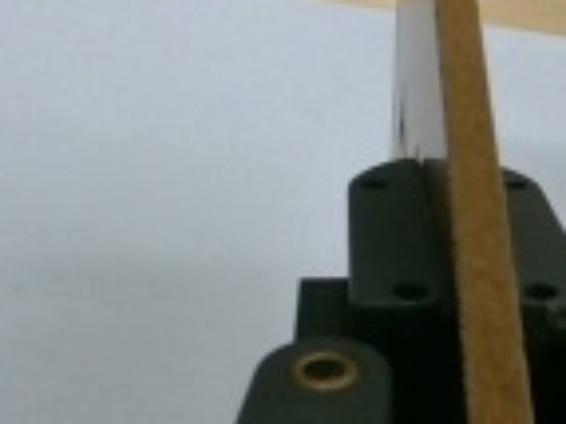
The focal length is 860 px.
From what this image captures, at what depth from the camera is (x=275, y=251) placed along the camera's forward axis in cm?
30.7

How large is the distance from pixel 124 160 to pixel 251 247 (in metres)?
0.056

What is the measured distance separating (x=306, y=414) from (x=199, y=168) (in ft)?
0.849

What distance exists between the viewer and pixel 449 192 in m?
0.081

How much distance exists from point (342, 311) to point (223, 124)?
0.854 ft

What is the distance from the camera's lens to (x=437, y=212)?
0.092 metres

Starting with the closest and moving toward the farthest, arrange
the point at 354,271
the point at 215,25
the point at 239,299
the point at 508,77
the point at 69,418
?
1. the point at 354,271
2. the point at 69,418
3. the point at 239,299
4. the point at 215,25
5. the point at 508,77

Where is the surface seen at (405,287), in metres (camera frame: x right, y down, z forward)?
(0.012, 0.007, 0.084)

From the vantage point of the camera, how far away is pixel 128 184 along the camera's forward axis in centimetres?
30.6

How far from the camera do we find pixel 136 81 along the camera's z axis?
0.344 meters

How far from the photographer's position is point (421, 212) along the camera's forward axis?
0.331 feet

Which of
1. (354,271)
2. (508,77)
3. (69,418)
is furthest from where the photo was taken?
(508,77)

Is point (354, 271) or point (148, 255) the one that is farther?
point (148, 255)

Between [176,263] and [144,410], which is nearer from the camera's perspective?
[144,410]

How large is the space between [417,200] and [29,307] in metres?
0.182

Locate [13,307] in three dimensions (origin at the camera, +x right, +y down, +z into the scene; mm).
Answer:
(-78, 28, 260)

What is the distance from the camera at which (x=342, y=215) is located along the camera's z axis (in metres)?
0.329

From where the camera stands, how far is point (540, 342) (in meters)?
0.078

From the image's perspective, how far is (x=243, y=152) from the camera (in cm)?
33.5

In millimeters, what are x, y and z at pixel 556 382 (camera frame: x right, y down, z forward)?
(25, 16, 78)

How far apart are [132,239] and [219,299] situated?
36mm

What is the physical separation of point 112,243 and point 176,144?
5.6 cm
